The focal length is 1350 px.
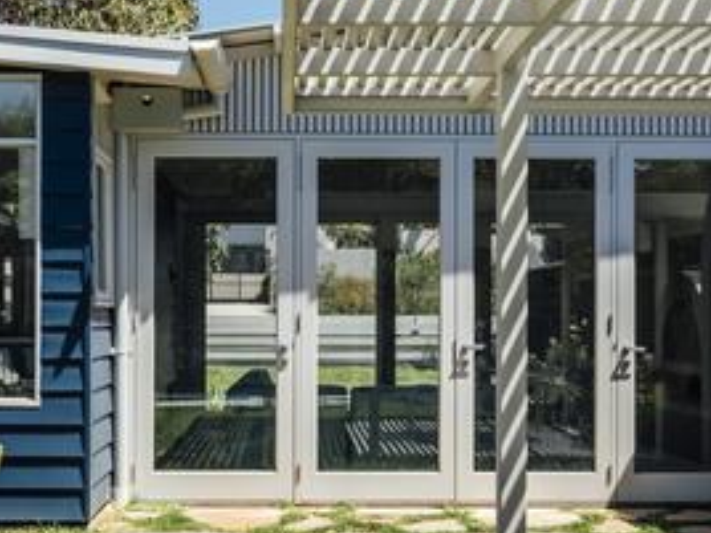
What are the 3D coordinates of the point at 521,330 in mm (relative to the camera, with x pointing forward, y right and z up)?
(5145, 625, -240)

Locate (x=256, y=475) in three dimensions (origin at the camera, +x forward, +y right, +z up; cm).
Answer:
(897, -66, -139)

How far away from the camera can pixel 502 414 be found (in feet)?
16.9

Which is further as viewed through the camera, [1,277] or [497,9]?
[1,277]

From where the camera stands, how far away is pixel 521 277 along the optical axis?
518cm

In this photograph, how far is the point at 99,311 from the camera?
26.5 feet

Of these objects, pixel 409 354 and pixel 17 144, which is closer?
pixel 17 144

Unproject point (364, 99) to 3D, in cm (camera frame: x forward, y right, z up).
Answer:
(613, 4, 76)

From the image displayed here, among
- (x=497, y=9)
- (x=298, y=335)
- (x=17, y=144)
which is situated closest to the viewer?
(x=497, y=9)

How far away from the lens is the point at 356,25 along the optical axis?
474cm

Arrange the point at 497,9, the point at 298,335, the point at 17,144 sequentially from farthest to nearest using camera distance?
the point at 298,335 > the point at 17,144 > the point at 497,9

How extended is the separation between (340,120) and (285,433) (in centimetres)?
211

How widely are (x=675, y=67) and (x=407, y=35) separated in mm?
1352

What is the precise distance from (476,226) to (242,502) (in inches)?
94.1

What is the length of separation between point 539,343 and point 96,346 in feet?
9.77

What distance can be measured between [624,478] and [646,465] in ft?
0.58

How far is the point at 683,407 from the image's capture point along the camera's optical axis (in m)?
9.16

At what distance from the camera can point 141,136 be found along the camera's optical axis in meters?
8.94

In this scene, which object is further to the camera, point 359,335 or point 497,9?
point 359,335

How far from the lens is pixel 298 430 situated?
29.4 feet

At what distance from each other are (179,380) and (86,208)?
1773 mm

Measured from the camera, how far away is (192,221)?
900cm

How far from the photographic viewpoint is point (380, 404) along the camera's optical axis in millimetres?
9009
